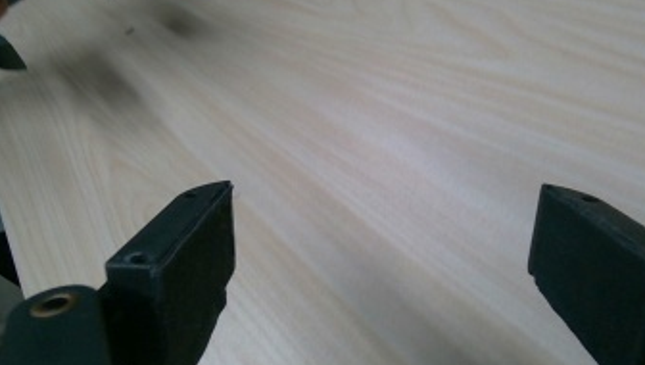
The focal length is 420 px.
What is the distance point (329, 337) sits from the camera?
0.144 meters

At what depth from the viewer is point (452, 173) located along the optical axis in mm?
163

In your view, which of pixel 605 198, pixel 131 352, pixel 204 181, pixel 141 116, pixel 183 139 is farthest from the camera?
pixel 141 116

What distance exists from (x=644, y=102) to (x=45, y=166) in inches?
12.81

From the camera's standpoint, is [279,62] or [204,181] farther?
[279,62]

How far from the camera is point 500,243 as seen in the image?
14.1 centimetres

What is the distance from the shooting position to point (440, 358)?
12.8 centimetres

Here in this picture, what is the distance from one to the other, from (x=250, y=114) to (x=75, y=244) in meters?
0.112

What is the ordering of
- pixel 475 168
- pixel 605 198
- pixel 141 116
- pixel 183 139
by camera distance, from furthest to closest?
pixel 141 116 → pixel 183 139 → pixel 475 168 → pixel 605 198

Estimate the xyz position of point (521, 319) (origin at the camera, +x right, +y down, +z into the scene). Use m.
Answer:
(0.061, 0.042, 0.125)

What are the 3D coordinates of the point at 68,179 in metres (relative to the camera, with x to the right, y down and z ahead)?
(-0.153, -0.002, 0.257)

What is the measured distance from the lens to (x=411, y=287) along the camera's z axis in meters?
0.143

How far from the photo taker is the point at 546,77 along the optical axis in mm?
173

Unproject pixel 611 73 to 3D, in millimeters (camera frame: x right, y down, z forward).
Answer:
(118, -44, 163)

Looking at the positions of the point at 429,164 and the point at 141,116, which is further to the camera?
the point at 141,116

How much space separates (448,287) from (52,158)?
0.263 m

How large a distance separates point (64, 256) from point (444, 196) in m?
0.191

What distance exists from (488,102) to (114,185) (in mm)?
201

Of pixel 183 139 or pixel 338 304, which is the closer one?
pixel 338 304

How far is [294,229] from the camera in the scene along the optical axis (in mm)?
175

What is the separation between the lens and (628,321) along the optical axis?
0.066 meters

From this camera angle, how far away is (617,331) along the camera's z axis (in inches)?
2.71

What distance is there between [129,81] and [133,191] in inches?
4.37
